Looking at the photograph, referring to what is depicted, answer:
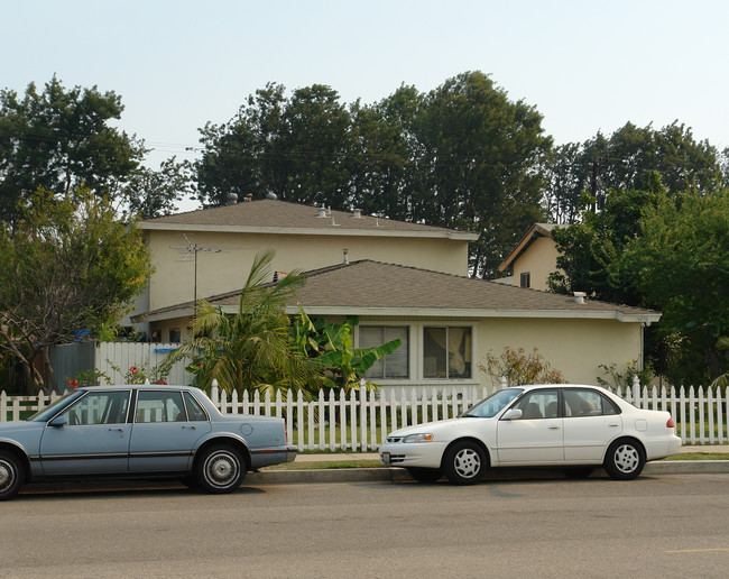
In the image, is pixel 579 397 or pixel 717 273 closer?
pixel 579 397

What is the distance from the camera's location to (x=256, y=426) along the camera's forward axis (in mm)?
13008

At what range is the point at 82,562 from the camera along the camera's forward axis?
8.27m

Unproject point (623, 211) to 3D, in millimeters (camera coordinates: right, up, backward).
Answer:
(9120, 2750, -33438)

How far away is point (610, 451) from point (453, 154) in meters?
52.2

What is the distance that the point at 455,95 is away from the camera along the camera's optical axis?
66.4 meters

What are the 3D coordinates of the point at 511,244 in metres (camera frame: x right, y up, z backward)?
(10.35, 3.19, -66.50)

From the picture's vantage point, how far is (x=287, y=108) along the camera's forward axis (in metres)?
64.1

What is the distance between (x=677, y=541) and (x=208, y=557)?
14.9 feet

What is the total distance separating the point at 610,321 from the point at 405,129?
4808 cm

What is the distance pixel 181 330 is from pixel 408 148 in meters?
44.3

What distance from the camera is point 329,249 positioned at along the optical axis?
32.3 metres

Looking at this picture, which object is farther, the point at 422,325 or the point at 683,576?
the point at 422,325

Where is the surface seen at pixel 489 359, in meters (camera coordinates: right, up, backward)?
(3.11, -1.75, -23.61)

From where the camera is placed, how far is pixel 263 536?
31.4ft

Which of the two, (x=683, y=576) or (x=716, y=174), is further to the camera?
(x=716, y=174)

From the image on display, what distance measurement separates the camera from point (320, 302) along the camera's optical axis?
2239cm

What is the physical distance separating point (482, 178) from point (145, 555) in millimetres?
58126

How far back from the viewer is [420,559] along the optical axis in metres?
8.40

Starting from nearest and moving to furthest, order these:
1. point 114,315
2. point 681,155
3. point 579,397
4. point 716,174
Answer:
point 579,397 → point 114,315 → point 716,174 → point 681,155

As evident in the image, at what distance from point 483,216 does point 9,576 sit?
2371 inches

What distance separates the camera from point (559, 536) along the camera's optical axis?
955 cm

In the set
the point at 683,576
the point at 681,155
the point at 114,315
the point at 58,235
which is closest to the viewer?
the point at 683,576
